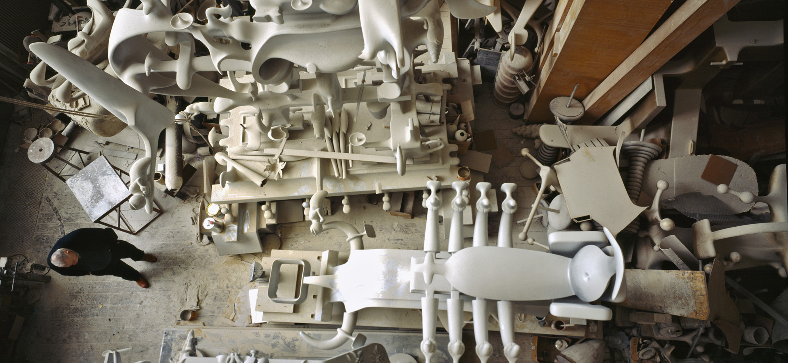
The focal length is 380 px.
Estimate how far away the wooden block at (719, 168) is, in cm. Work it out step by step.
Endpoints: (706, 164), (732, 177)
Actual span ≈ 27.7 cm
Span in the image = √((732 − 706)² + (177 − 164)²) = 29 px
Distance from the camera = focal length × actual span ÷ span in the image = 380 × 27.7 ÷ 29 = 363.0 cm
